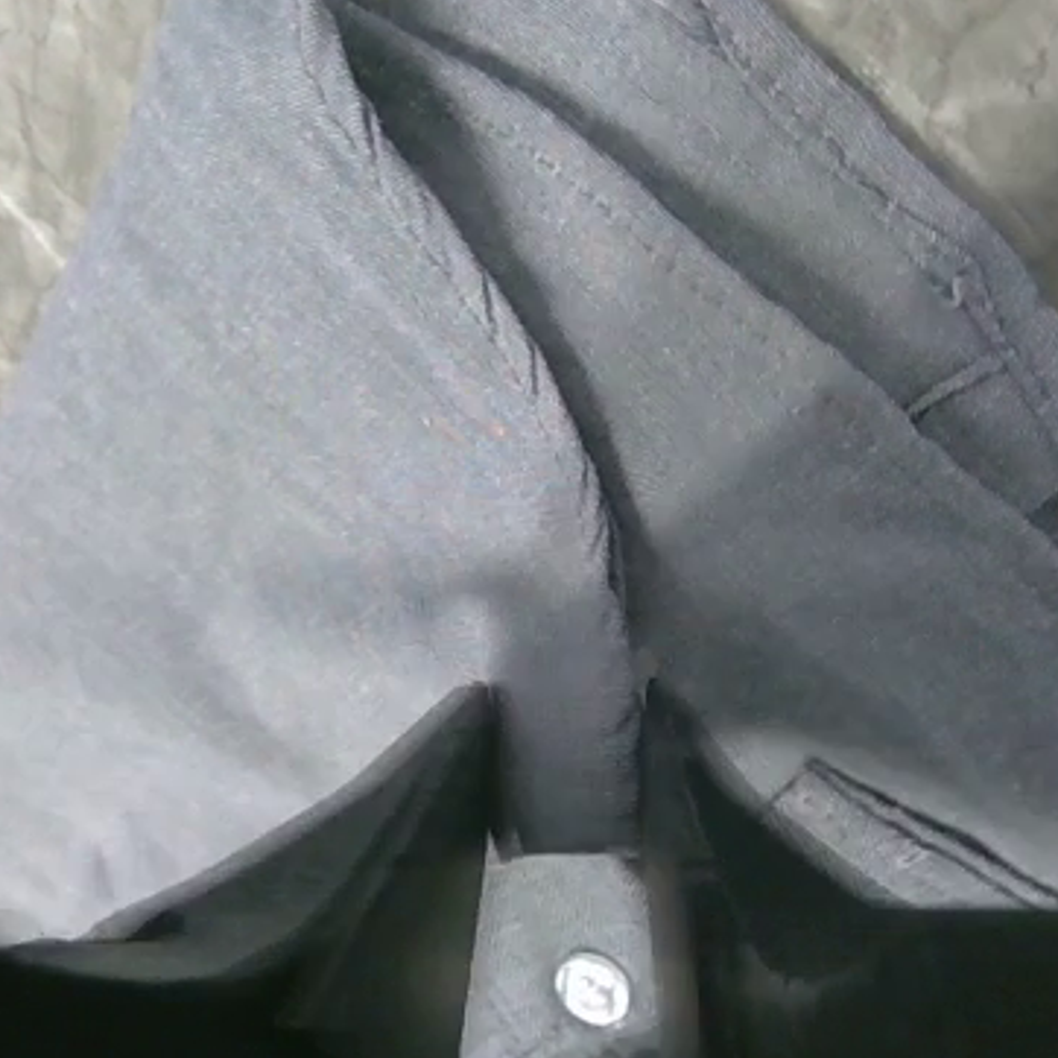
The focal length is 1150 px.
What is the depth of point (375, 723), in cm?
17.8
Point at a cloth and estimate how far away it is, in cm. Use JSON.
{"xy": [512, 331], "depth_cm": 13.1}
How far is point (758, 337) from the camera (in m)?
0.121
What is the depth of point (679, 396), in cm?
12.8
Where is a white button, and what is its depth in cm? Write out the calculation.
Position in the image: (591, 989)
Opposite edges: (565, 960), (623, 1017)
Span in the image = sqrt((623 - 565)^2 + (1017 - 960)^2) = 81 px
Actual span ≈ 1.2 cm
Distance from the camera = focal length * actual span / span in the image = 1150 * 1.2 / 81 = 17.0 cm
